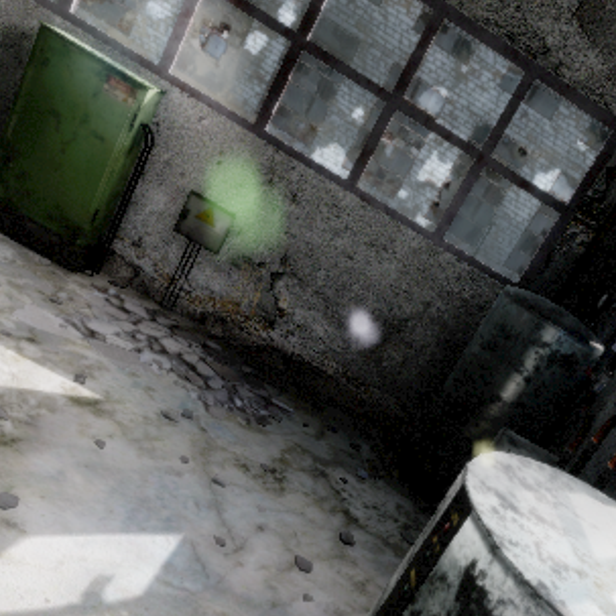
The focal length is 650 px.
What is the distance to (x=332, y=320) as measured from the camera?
29.9ft

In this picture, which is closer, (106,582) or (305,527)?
(106,582)

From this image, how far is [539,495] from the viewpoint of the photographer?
3254 millimetres

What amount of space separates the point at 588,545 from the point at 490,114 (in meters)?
30.0

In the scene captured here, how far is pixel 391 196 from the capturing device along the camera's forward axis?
32.0 metres

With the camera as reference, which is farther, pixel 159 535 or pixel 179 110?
pixel 179 110

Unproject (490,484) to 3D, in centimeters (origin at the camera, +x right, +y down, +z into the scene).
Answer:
(92, 89, 306)

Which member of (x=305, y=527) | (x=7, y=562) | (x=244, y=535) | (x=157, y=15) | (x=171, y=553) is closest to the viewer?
(x=7, y=562)

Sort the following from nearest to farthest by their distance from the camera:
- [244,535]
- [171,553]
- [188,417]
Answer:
[171,553] → [244,535] → [188,417]

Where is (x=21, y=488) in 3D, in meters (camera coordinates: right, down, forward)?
(-1.97, 1.32, 4.95)

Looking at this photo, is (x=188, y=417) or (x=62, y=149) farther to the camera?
(x=62, y=149)

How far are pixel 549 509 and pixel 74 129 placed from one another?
7566 millimetres

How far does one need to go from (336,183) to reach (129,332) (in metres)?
3.17

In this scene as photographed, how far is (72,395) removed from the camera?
21.0 feet

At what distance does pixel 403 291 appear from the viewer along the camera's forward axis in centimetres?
886

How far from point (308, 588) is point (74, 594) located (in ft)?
5.90

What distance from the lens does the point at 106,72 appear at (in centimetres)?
863

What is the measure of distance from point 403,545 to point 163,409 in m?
2.80

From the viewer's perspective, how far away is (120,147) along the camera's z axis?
876 centimetres

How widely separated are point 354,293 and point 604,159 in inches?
145

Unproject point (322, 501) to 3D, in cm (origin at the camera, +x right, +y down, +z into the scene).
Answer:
(17, 200, 657)

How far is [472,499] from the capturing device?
281 centimetres

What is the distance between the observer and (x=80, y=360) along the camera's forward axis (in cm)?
707
